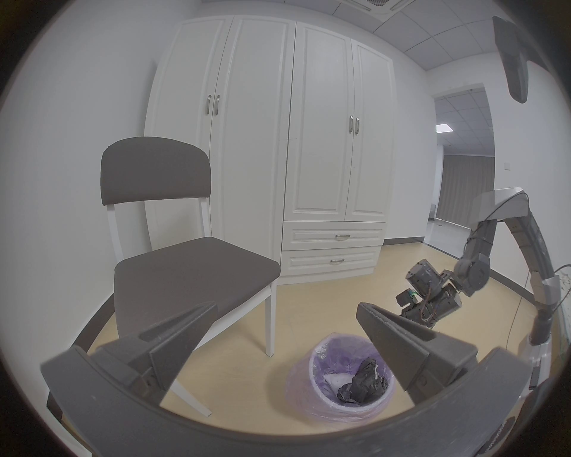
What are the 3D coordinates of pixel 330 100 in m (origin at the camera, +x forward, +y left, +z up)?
(0.707, -0.260, 0.745)

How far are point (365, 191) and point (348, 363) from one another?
92.8cm

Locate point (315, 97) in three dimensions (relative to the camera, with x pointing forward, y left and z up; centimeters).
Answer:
(68.9, -17.3, 73.9)

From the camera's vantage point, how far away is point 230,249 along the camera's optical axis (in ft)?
1.559

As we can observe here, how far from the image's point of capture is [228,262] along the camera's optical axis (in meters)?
0.399

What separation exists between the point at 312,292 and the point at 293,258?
0.262m

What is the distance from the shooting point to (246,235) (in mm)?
852

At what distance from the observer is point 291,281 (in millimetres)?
1023

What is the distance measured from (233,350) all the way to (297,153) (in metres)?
0.988

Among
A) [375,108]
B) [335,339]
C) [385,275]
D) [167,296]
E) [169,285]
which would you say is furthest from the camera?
[385,275]

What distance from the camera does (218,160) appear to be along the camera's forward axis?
70.3 cm

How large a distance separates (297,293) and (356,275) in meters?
0.527

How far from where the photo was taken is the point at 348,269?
108.6cm

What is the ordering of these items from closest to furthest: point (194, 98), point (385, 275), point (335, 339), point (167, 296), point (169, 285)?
point (167, 296) → point (169, 285) → point (335, 339) → point (194, 98) → point (385, 275)

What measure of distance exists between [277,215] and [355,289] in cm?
73.9

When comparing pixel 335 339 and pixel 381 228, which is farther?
pixel 381 228

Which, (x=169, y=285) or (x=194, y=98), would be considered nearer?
(x=169, y=285)

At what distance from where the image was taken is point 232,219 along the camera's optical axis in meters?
0.809

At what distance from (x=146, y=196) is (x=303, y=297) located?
0.918 metres

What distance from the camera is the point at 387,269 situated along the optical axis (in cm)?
124.0

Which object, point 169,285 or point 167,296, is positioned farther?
point 169,285

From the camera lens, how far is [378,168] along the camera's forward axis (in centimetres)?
89.4

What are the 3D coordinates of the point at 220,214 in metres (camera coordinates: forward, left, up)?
(0.788, 0.345, 0.079)
